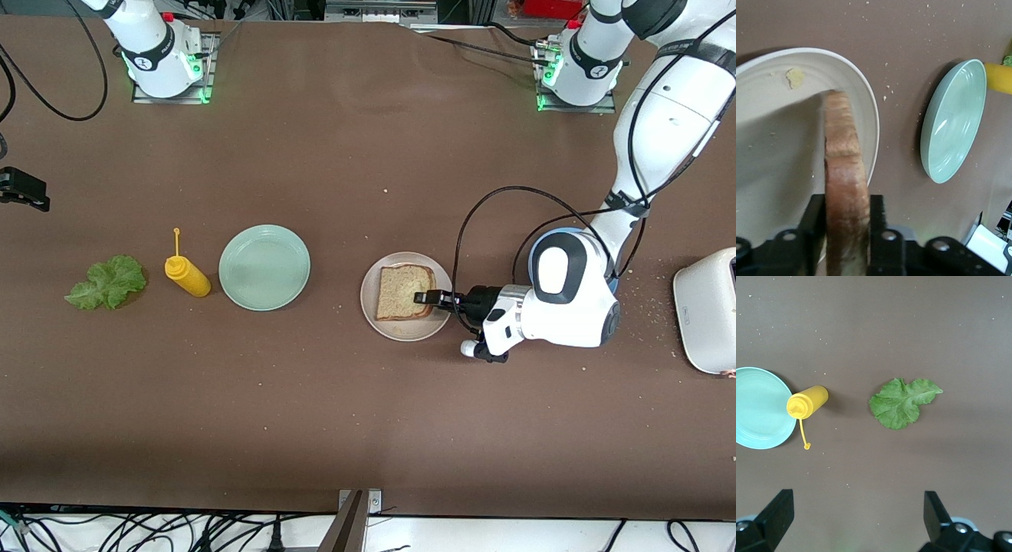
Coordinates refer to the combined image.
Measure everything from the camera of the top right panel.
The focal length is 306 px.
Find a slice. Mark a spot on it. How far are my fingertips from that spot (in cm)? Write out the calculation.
Where the fingertips would meet: pixel (847, 211), depth: about 16.4 cm
Slice: pixel (845, 149), depth: about 17.4 cm
Ahead = object depth - fingertip depth = 17.4 - 16.4 = 1.0 cm
Right of the fingertips: about -0.2 cm
Down from the fingertips: about -3.2 cm
Straight-line distance = sqrt(ahead^2 + right^2 + down^2) = sqrt(1.0^2 + (-0.2)^2 + (-3.2)^2) = 3.4 cm
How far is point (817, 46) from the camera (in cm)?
24.3
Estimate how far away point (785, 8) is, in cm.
21.3
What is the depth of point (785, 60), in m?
0.21
